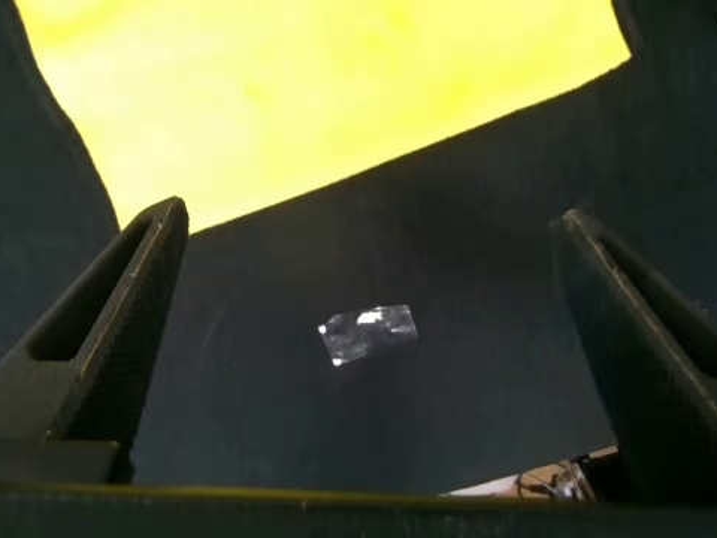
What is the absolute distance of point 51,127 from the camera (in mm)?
275

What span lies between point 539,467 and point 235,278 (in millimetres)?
243

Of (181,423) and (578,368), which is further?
(181,423)

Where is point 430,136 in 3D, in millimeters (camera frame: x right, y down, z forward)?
(38, -71, 264)

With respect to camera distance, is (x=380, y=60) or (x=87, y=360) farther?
(x=380, y=60)

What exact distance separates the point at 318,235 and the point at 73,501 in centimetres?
24.6

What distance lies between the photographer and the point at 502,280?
0.293m

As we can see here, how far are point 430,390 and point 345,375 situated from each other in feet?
0.187

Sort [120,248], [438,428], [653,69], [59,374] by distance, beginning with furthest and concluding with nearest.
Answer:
[438,428] → [653,69] → [120,248] → [59,374]

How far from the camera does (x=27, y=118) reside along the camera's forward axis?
273 mm

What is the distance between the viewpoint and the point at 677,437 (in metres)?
0.081

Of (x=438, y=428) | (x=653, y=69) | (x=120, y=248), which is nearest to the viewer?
(x=120, y=248)

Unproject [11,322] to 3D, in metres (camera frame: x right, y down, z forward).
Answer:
(-0.248, 0.038, 0.325)

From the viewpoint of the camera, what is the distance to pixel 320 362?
323mm

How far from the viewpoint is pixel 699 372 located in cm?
8.1

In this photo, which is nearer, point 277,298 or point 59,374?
point 59,374

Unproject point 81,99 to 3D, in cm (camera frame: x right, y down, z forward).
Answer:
(-16.1, -9.8, 26.6)

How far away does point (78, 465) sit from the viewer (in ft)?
0.192

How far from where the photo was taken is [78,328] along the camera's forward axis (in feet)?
0.271

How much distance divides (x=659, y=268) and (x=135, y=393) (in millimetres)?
289

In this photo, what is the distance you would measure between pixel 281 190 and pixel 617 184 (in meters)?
0.184

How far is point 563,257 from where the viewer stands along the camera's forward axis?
0.117 metres

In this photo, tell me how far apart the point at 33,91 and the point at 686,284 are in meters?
0.395
